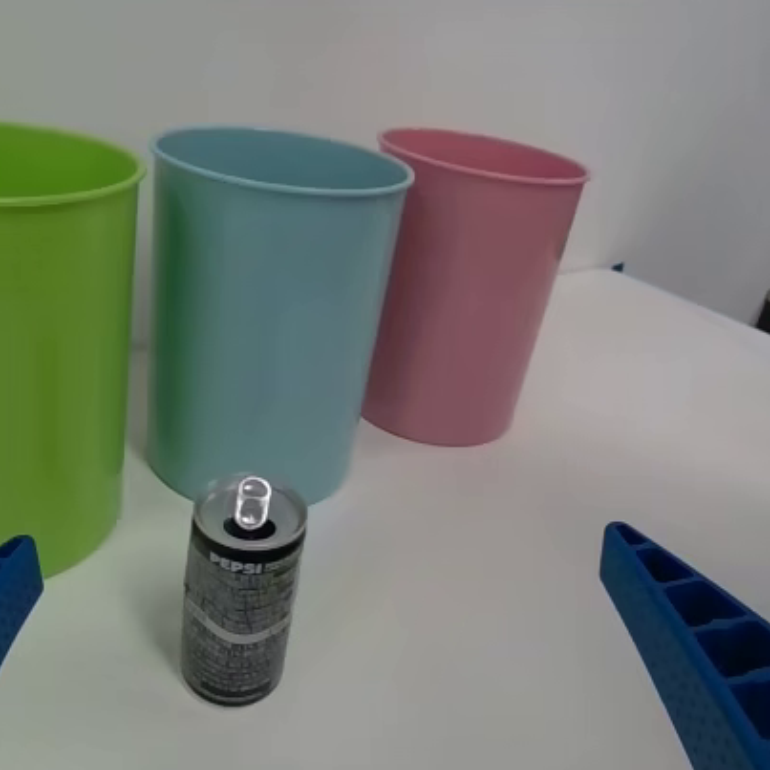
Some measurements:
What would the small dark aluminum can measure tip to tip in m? 0.114
